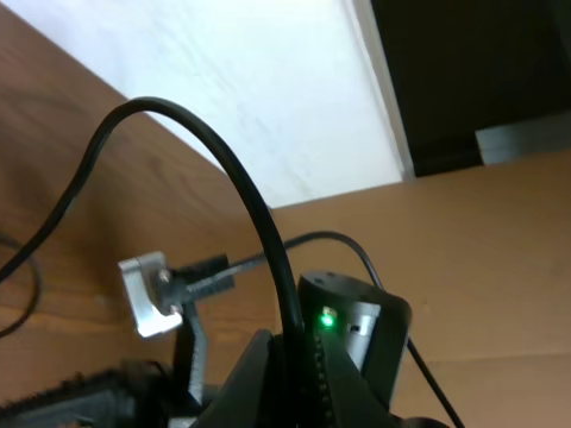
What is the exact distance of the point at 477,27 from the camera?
26.71 inches

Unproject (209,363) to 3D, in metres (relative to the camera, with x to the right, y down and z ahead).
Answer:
(-0.132, 0.262, 0.681)

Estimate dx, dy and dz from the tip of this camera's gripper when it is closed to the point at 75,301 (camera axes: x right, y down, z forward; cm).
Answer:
(-24.9, 6.9, 36.4)

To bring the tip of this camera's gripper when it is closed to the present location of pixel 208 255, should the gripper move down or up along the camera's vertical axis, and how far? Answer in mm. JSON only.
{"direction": "down", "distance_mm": 44}

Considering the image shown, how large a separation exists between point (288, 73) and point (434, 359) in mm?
642

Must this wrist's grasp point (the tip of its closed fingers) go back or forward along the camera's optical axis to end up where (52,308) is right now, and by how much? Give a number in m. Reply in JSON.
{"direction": "forward", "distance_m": 0.336}

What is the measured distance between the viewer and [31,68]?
0.457 meters

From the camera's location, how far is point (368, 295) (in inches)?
8.52

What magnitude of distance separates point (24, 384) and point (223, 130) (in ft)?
1.540

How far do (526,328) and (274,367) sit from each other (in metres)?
0.843

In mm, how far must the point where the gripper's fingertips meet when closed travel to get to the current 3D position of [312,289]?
111

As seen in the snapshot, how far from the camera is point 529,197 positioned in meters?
0.804

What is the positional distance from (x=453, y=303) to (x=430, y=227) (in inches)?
6.90

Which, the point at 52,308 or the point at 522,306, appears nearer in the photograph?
the point at 52,308

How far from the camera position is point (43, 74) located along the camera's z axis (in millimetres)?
471

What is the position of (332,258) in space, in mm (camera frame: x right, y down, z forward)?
(116, 109, 942)

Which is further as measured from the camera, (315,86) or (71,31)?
(315,86)

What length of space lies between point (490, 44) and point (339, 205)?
0.475 metres

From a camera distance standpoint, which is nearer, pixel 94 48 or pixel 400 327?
pixel 400 327

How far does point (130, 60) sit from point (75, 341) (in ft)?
1.210

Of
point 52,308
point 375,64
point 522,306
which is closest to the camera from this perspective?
point 52,308

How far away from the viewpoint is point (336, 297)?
0.200 meters

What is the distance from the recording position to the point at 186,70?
55.6 centimetres

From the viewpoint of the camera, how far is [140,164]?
0.605 metres

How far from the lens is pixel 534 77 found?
0.798m

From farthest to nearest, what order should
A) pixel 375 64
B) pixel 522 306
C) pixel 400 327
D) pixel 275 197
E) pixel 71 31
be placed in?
1. pixel 275 197
2. pixel 522 306
3. pixel 375 64
4. pixel 71 31
5. pixel 400 327

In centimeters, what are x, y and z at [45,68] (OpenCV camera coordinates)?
(-29.2, -17.8, 47.6)
